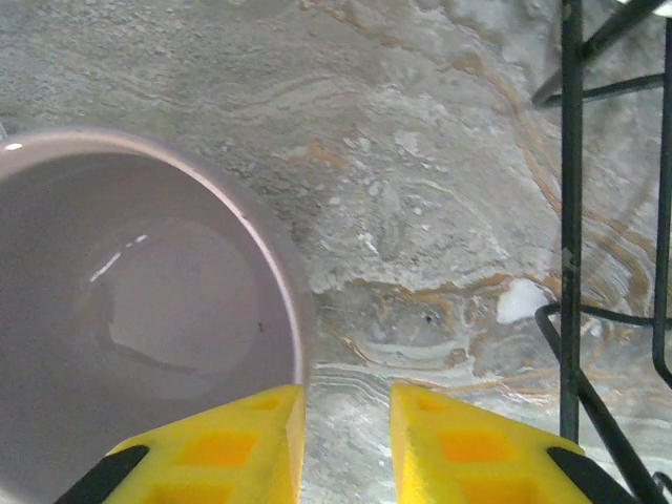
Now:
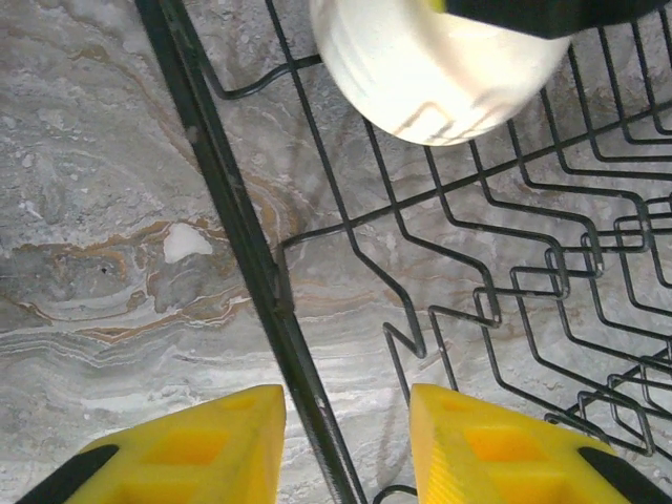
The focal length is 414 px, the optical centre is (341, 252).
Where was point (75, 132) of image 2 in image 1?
[428, 160]
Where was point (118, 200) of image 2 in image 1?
[458, 242]
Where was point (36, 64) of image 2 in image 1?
[402, 78]
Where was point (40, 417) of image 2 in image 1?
[340, 451]
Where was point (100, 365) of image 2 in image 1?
hidden
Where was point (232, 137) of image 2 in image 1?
[615, 177]
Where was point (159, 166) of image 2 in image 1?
[513, 207]
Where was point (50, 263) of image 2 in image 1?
[377, 302]
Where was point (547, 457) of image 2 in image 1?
on the gripper
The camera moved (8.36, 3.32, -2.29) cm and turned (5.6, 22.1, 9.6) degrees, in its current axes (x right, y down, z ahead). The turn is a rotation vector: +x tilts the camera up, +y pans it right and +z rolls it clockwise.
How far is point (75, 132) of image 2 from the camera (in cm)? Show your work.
In image 1: (428, 160)
Lens distortion: small
With the camera's turn undone = (428, 160) rotated by (-5.6, -22.1, -9.6) degrees = (254, 202)
Shift in x = 254 - 75 = 179 px
Pixels from centre = 254 - 341 = -87 px
Depth = (focal length * move right - pixels from centre * move ahead) / shift = (414 * 8.36 - (-87) * (-2.29)) / 179 = (3461.04 - 199.23) / 179 = 3261.81 / 179 = 18.2 cm
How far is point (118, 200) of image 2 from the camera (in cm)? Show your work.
In image 1: (458, 242)
Lens distortion: small
With the camera's turn undone = (458, 242) rotated by (-5.6, -22.1, -9.6) degrees = (296, 277)
Shift in x = 296 - 118 = 178 px
Pixels from centre = 296 - 341 = -45 px
Depth = (focal length * move right - pixels from centre * move ahead) / shift = (414 * 8.36 - (-45) * (-2.29)) / 178 = (3461.04 - 103.05) / 178 = 3357.99 / 178 = 18.9 cm
